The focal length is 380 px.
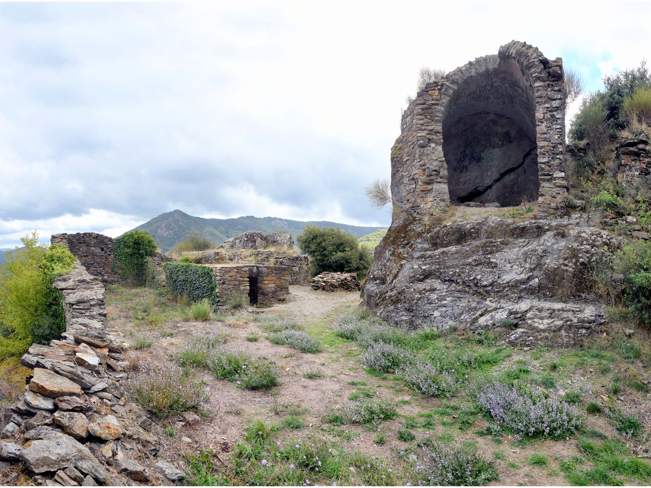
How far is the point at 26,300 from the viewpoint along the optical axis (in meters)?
9.45

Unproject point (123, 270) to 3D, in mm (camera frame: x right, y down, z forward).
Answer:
(-11338, 1491, 21648)

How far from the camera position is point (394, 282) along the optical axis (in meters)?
10.4

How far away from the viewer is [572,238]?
25.7 feet

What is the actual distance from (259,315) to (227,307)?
5.81 ft

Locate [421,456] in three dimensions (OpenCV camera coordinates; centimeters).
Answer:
(106, 233, 409)

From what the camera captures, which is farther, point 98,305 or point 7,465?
point 98,305

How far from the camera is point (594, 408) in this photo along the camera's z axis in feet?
15.3

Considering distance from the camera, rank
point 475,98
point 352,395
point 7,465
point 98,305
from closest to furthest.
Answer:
1. point 7,465
2. point 352,395
3. point 98,305
4. point 475,98

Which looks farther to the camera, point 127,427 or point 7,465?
point 127,427

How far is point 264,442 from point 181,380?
1834 mm

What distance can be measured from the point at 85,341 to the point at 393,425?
4.54 meters

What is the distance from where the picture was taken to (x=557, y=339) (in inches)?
255

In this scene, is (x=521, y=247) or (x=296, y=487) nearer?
(x=296, y=487)

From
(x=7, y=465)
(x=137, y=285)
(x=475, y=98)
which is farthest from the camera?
(x=137, y=285)

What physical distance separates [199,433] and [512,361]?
500cm

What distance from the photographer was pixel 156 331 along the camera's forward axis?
29.4ft

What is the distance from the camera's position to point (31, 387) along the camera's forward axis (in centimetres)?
366

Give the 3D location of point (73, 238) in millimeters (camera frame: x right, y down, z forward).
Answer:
(-13751, -313, 21162)

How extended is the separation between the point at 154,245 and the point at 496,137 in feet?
61.4

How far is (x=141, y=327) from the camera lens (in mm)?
9658

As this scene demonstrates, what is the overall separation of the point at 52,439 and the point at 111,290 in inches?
742

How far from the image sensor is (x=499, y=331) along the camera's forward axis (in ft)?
23.7
